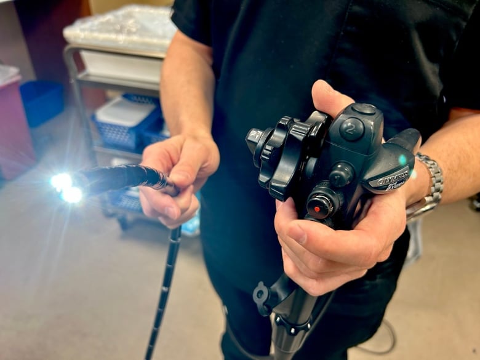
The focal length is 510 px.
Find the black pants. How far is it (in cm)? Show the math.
Position in the image: (333, 325)
Opposite edges: (224, 334), (392, 295)
Apparent size = sqrt((392 - 224)^2 + (334 - 295)^2) = 172 px
True size ≈ 36.0 cm
Depth = focal length * true size / apparent size = 510 * 36.0 / 172 = 106.7 cm
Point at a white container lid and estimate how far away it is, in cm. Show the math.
Position in the image: (125, 29)
Opposite edges: (63, 31), (175, 26)
Apparent size = sqrt((175 - 63)^2 + (31 - 26)^2) = 112 px
True size ≈ 38.7 cm
Depth = focal length * true size / apparent size = 510 * 38.7 / 112 = 176.2 cm
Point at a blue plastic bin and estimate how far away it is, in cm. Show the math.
Position in the image: (125, 122)
Opposite edges: (98, 130), (159, 111)
Apparent size = sqrt((159 - 98)^2 + (130 - 111)^2) = 64 px
True size ≈ 23.2 cm
Depth = focal length * true size / apparent size = 510 * 23.2 / 64 = 184.9 cm
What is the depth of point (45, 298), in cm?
175.1
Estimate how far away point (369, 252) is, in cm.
74.7
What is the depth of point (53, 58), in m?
2.516
